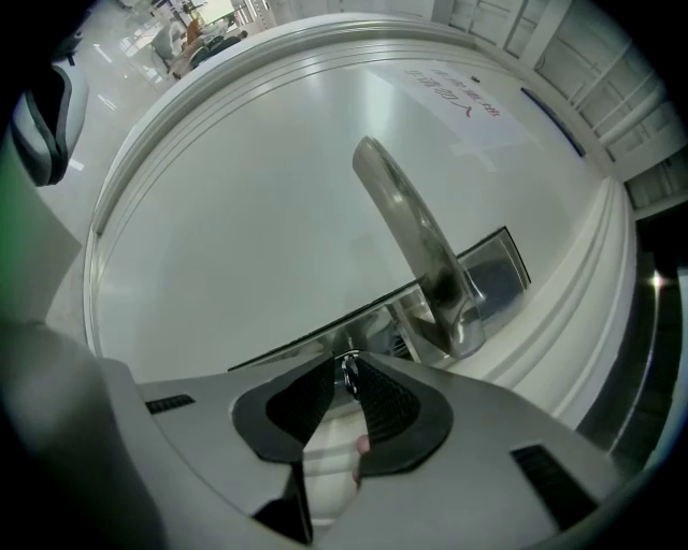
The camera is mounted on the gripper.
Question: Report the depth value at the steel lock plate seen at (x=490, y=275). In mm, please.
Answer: 120 mm.

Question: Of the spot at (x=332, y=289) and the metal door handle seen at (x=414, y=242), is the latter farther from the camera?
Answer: No.

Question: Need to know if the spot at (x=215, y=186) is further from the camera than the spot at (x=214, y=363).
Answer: Yes.

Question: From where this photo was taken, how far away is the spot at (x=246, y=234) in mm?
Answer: 154 mm.

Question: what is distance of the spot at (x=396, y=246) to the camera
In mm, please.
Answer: 138 mm.

